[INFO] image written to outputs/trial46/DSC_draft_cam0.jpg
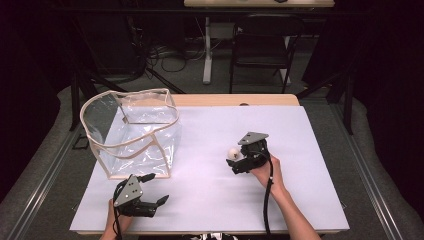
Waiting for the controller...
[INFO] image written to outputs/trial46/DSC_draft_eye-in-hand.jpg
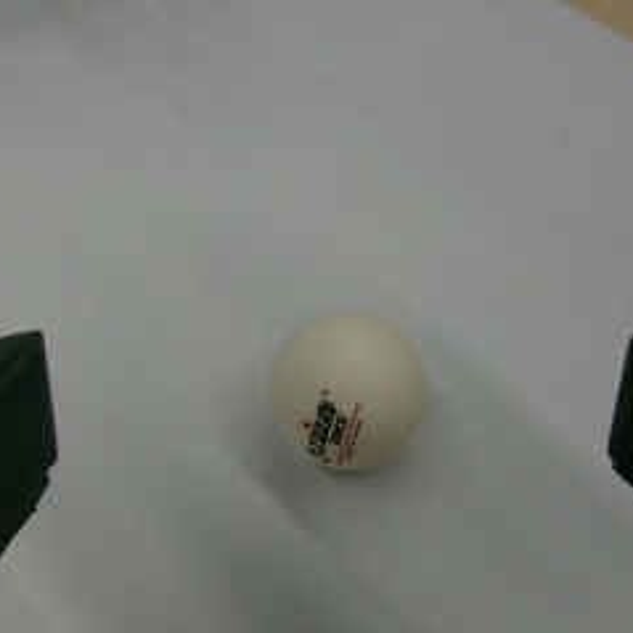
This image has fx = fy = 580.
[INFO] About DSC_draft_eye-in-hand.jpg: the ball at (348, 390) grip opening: 4 centimeters
